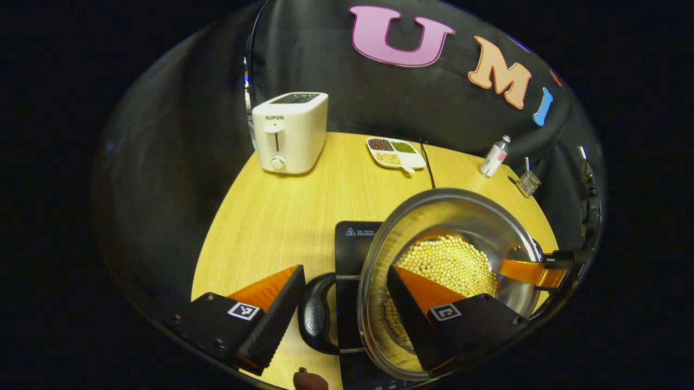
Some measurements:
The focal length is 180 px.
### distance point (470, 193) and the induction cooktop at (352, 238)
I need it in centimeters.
16.6

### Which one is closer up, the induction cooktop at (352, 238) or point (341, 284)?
point (341, 284)

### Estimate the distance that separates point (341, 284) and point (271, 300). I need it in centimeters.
10.9

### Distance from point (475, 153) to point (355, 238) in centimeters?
71.7

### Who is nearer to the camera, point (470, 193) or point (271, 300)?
point (271, 300)

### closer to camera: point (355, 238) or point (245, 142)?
point (355, 238)

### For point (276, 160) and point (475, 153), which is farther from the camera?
point (475, 153)

